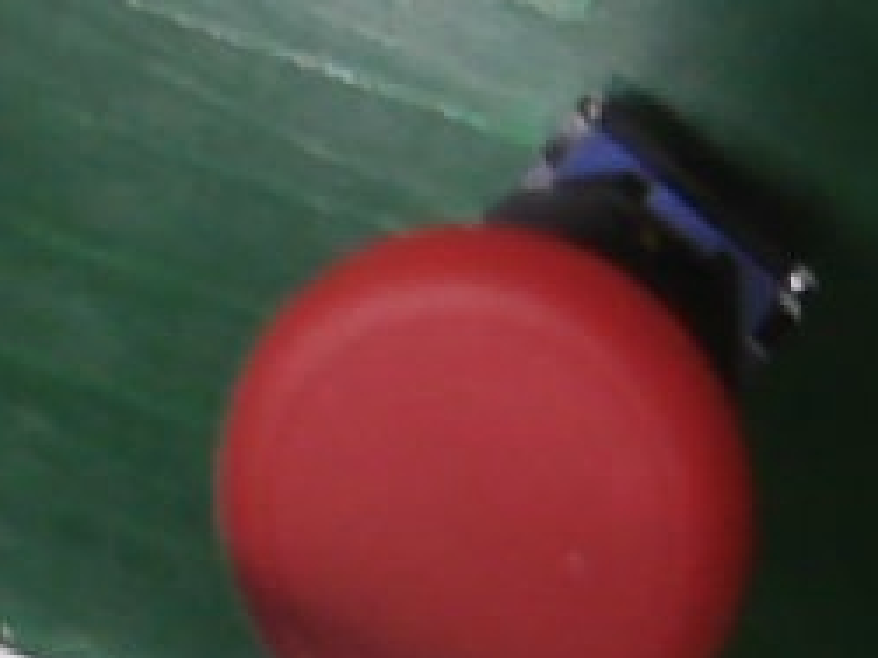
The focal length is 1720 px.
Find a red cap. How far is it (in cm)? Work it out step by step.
Location: (480, 449)
Edges: (222, 504), (750, 504)
Apparent size = 750 - 222 = 528 px
True size ~ 3.6 cm
Depth = focal length * true size / apparent size = 1720 * 3.6 / 528 = 11.7 cm
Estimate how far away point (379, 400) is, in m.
0.11
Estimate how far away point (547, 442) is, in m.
0.11
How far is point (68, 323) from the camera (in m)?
0.20
